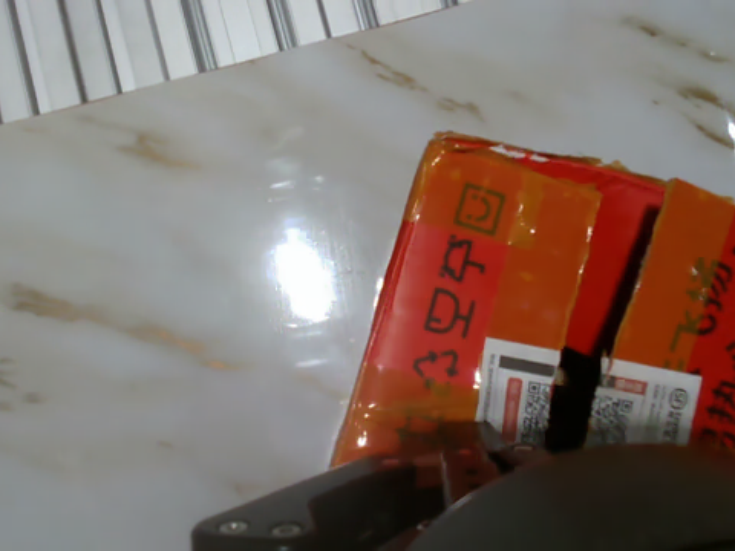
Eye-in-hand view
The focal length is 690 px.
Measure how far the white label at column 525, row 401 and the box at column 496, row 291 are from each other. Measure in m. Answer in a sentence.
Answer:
distance from the white label at column 525, row 401 to the box at column 496, row 291 is roughly 0.036 m
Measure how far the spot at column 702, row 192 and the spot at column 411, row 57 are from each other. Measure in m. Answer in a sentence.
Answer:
distance from the spot at column 702, row 192 to the spot at column 411, row 57 is roughly 0.206 m
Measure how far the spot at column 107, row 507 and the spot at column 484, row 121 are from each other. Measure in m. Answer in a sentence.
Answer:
distance from the spot at column 107, row 507 to the spot at column 484, row 121 is roughly 0.277 m
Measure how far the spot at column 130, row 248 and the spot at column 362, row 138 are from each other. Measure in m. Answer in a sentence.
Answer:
distance from the spot at column 130, row 248 to the spot at column 362, row 138 is roughly 0.134 m
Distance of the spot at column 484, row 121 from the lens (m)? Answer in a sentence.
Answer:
Measured from the camera, the spot at column 484, row 121 is 0.372 m away.
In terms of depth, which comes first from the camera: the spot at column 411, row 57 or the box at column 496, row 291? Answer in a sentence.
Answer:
The spot at column 411, row 57 and the box at column 496, row 291 differ in depth, and the closer of them is the box at column 496, row 291.
